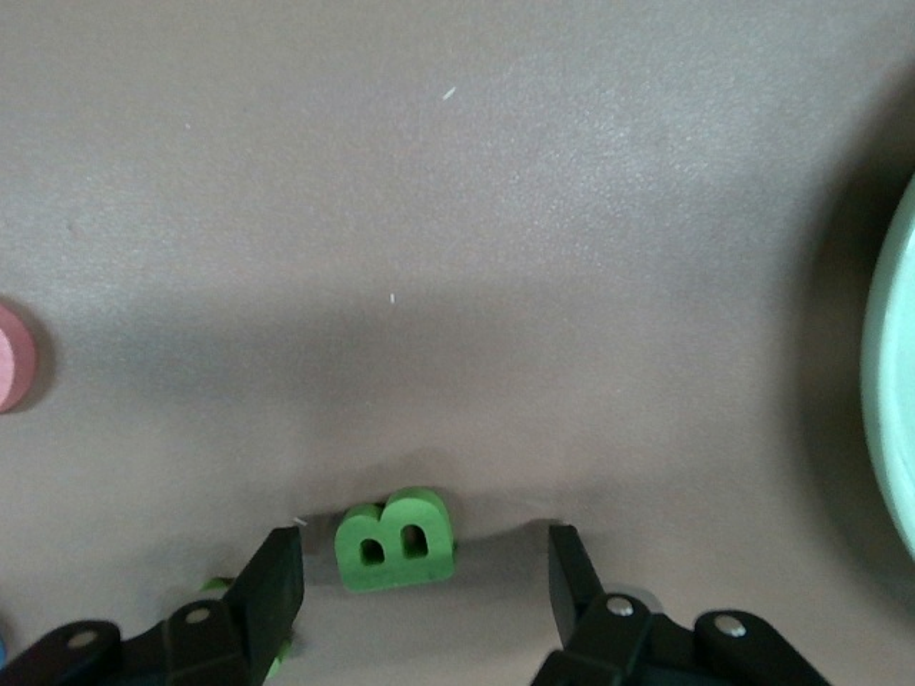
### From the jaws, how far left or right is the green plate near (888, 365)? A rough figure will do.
Right: 103mm.

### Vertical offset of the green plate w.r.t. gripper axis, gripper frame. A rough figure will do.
Up: 60mm.

